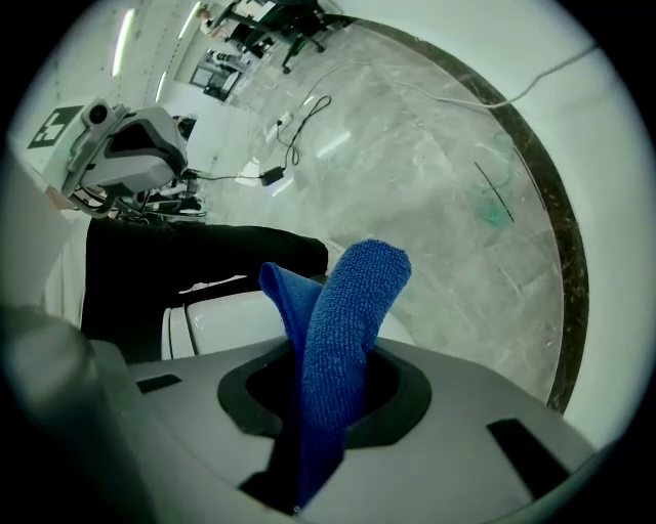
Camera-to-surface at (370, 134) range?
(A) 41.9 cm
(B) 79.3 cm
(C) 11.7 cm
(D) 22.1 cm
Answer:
A
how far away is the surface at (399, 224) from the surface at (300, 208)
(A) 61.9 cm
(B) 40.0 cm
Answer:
B
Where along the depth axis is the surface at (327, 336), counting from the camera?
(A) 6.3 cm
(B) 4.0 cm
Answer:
A
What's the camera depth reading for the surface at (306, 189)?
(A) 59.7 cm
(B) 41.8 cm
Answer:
A
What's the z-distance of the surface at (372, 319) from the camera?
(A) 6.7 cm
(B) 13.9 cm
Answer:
A
